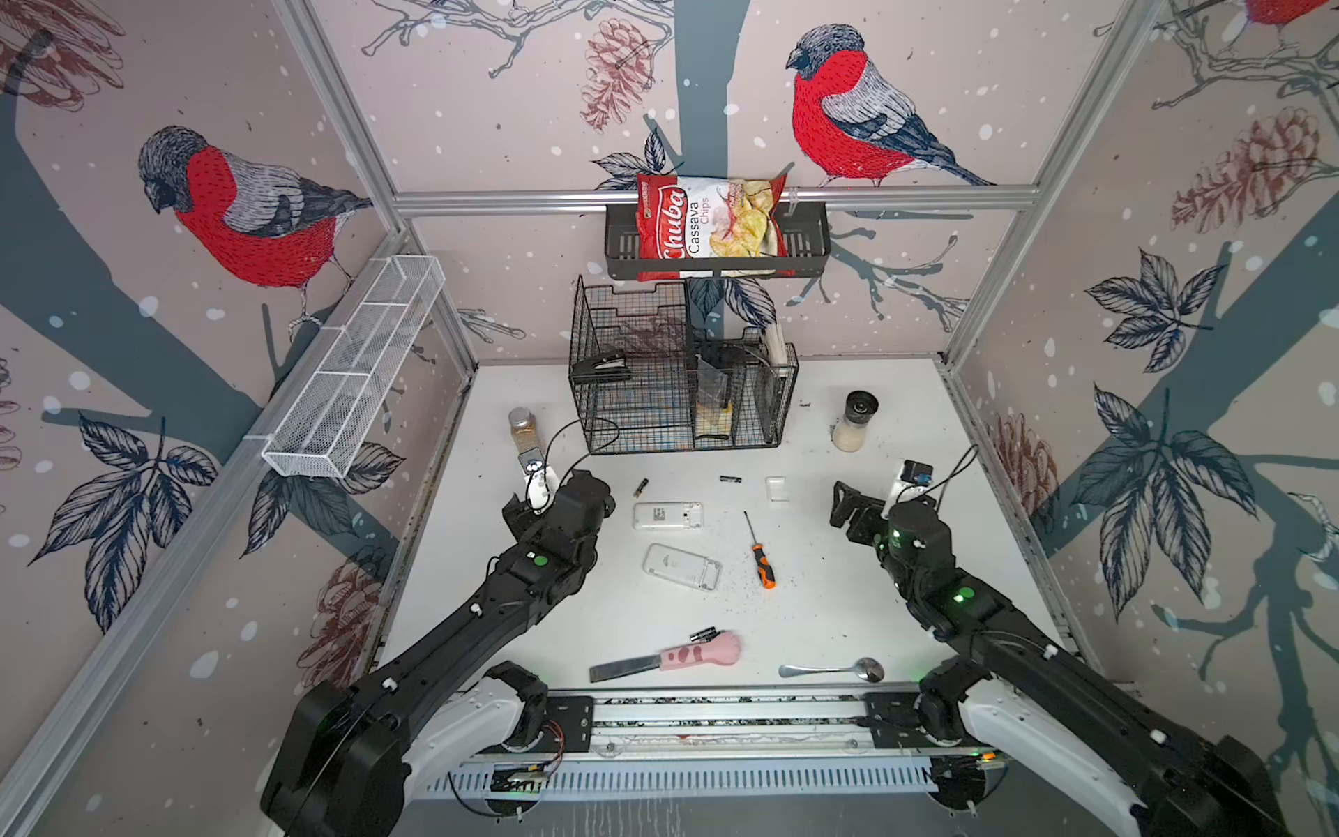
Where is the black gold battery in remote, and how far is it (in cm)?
(706, 635), 82.4 cm
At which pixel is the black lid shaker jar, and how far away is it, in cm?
(860, 406), 99.2 cm
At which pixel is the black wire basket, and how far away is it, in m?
(634, 376), 0.890 m
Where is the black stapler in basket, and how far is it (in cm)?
(602, 368), 90.2 cm
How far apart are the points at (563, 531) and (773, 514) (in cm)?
47.3
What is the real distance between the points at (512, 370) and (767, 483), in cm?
68.4
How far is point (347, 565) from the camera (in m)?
0.84
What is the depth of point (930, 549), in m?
0.59
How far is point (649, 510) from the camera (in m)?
0.96
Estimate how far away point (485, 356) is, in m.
1.27
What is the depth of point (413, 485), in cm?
106.8
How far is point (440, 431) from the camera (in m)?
1.17
